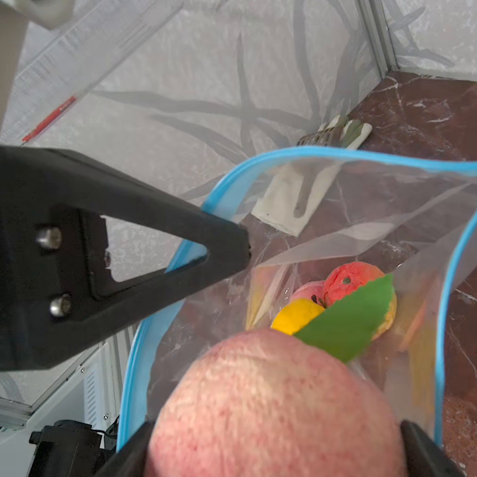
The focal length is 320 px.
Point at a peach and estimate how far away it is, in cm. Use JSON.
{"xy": [275, 447], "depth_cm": 6.9}
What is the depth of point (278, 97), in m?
0.613
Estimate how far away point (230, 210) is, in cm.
12.2
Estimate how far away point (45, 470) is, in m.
0.334
